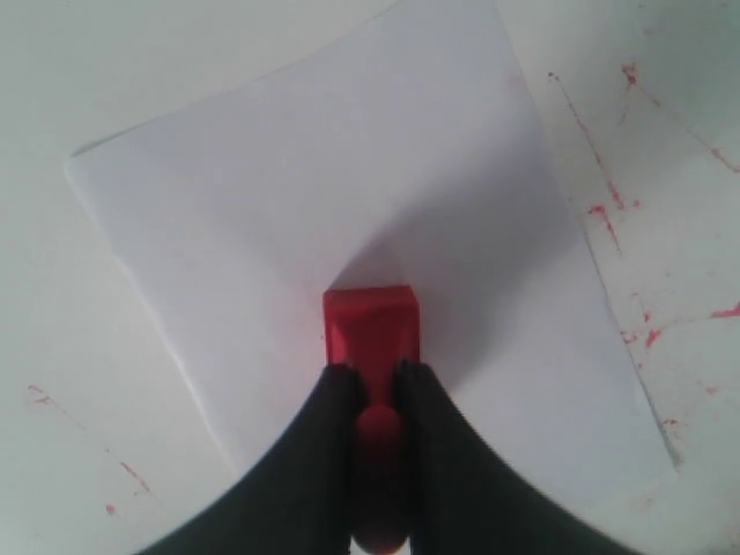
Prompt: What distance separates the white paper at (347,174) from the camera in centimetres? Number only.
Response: 12.4

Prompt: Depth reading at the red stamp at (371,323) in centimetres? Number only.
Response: 11.6

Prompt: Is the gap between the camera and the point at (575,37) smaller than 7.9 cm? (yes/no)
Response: no

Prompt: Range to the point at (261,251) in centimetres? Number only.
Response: 12.7

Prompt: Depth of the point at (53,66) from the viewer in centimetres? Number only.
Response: 11.6

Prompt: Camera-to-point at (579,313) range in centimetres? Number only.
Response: 13.6

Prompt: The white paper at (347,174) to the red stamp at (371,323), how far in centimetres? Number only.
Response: 3.3

